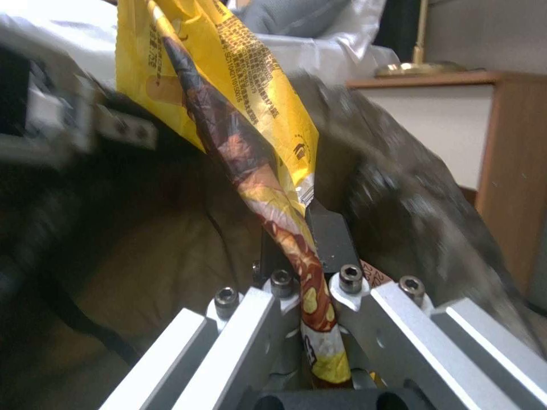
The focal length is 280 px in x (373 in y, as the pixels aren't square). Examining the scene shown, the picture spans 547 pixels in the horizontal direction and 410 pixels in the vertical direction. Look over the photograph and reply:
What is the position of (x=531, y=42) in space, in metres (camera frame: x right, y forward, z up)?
(0.559, 0.596, 0.266)

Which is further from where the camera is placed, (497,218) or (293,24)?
(293,24)

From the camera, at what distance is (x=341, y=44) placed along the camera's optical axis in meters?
0.682

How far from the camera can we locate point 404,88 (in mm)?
546

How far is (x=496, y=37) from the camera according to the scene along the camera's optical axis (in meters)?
0.648

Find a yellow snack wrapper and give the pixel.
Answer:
(228, 74)

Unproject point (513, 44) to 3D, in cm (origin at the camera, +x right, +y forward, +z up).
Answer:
(54.4, 62.4, 27.7)

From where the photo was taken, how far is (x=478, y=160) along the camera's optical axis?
0.459 m

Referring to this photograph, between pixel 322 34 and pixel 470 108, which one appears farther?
pixel 322 34

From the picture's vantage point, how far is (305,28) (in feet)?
2.391

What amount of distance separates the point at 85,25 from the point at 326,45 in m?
0.498

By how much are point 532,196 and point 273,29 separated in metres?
0.642

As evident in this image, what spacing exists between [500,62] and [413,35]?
0.753 feet

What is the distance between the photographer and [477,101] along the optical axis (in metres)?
0.442

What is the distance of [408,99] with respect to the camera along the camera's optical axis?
0.542m

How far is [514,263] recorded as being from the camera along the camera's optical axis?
1.949 ft

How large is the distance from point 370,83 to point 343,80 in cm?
9.8

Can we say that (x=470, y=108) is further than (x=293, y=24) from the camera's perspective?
No
